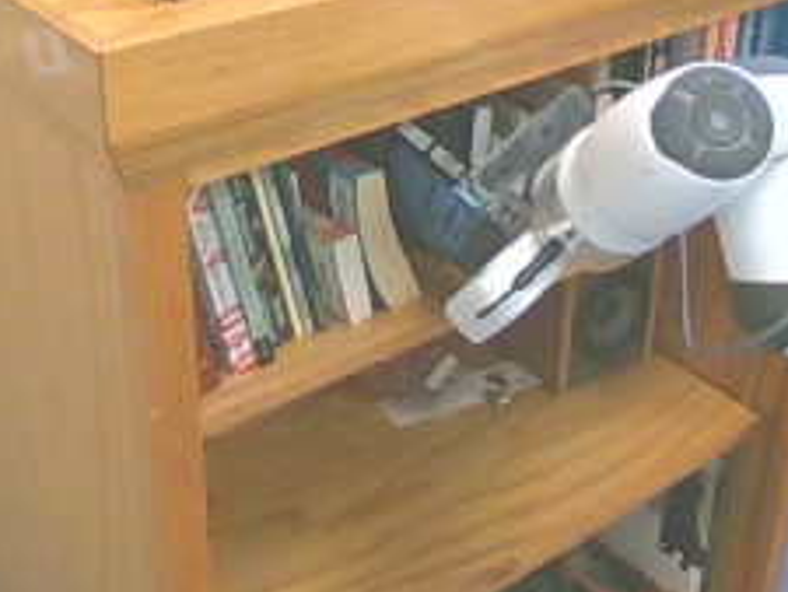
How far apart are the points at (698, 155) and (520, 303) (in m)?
0.186
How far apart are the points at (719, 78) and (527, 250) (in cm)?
19.3
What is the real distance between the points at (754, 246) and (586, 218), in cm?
10.3
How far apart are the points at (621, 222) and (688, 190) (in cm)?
6.0
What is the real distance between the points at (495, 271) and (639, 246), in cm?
9.8
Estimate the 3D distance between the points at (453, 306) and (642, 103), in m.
0.221
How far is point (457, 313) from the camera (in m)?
0.945
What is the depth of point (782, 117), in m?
0.815
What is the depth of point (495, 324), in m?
0.922
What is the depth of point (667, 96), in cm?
78.6
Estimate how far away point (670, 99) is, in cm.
78.5
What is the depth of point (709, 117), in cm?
78.4
